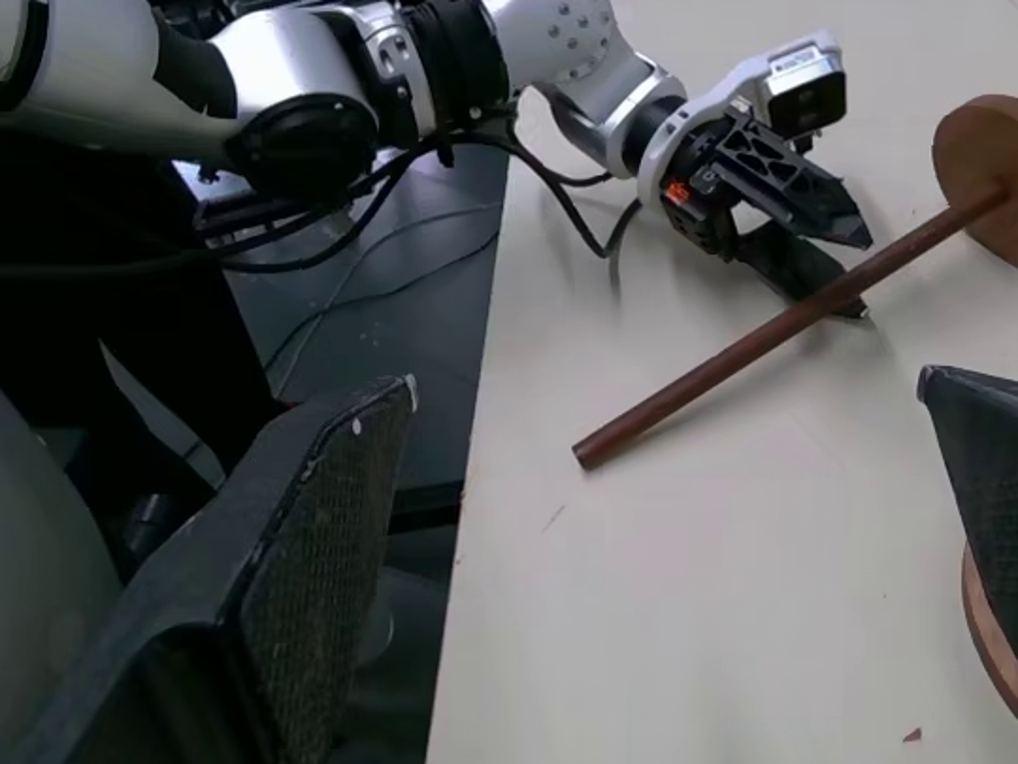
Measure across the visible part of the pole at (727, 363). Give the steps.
Physical size ≈ 22.5 cm
Edges: (579, 459), (1001, 188)
Apparent size = √((1001 - 579)² + (459 - 188)²) = 502 px
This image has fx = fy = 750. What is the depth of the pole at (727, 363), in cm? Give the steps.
Distance from the camera = focal length × physical size / apparent size = 750 × 22.5 / 502 = 33.6 cm
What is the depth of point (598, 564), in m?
0.292
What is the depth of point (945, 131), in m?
0.346
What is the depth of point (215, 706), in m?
0.058
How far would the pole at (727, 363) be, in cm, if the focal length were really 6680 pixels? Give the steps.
Distance from the camera = focal length × physical size / apparent size = 6680 × 22.5 / 502 = 299.4 cm
